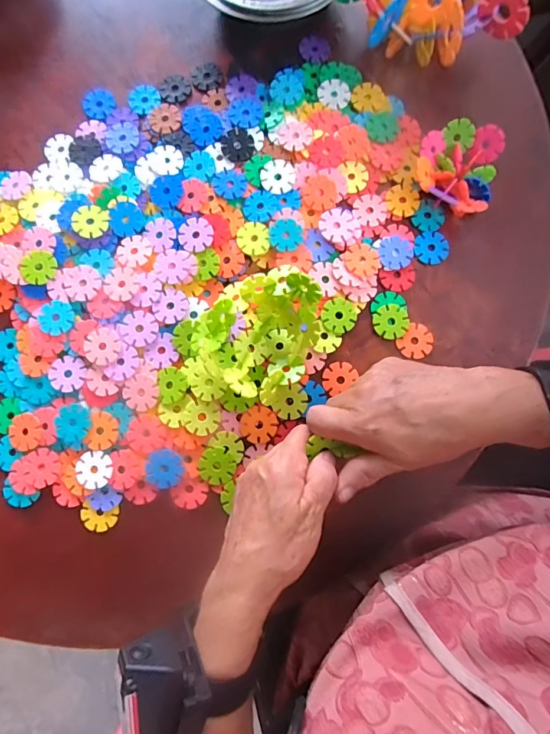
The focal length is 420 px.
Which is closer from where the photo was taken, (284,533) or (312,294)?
(284,533)

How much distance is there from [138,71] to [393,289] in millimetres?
336

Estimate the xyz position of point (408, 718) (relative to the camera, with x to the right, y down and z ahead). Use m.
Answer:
(0.067, 0.177, 0.213)

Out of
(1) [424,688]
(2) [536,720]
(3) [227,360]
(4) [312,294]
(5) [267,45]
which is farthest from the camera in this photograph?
(5) [267,45]

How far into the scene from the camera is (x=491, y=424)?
10.58 inches

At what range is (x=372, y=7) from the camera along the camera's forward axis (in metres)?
0.384

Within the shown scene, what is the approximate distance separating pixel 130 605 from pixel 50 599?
0.069 meters

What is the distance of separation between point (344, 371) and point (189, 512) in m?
0.180

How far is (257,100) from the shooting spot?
40.8cm

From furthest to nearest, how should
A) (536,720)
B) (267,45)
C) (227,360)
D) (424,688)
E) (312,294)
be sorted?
(267,45)
(227,360)
(312,294)
(424,688)
(536,720)

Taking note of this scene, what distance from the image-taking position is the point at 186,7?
0.435 metres

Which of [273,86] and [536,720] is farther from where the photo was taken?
[273,86]

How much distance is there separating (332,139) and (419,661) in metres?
0.414

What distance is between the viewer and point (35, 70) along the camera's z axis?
0.429m

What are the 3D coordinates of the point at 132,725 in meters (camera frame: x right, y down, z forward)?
(-0.075, 0.187, 0.221)

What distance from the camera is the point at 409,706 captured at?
0.218 m

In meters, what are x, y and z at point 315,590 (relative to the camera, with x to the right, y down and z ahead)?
(0.035, 0.196, 0.371)

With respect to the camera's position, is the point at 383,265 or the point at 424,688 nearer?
the point at 424,688

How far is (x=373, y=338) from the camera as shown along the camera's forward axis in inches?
14.95

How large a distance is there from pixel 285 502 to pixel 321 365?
14.1 centimetres

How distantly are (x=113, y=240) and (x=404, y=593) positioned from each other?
36.7 centimetres

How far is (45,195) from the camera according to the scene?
1.310 feet

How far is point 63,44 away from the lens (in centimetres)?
43.5
